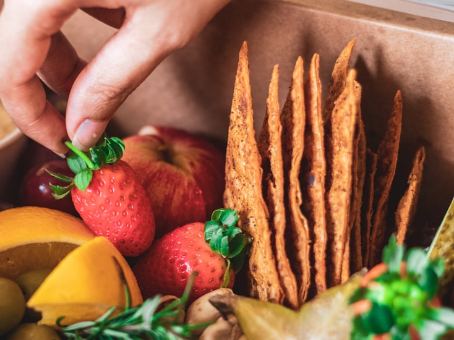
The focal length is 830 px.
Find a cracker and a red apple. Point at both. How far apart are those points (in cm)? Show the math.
Cracker: at (250, 188), depth ≈ 32.8 cm
Red apple: at (177, 174), depth ≈ 37.8 cm
Difference in the image plane ≈ 2.8 cm
Depth difference = 37.8 - 32.8 = 5.0 cm
Distance = √(difference in the image plane² + depth difference²) = √(2.8² + 5.0²) = 5.7 cm
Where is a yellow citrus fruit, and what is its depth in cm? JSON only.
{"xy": [21, 241], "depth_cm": 32.9}
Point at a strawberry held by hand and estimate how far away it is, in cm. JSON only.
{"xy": [109, 196], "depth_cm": 32.9}
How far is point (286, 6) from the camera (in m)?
0.360
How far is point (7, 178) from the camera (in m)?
0.422
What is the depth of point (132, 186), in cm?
33.4
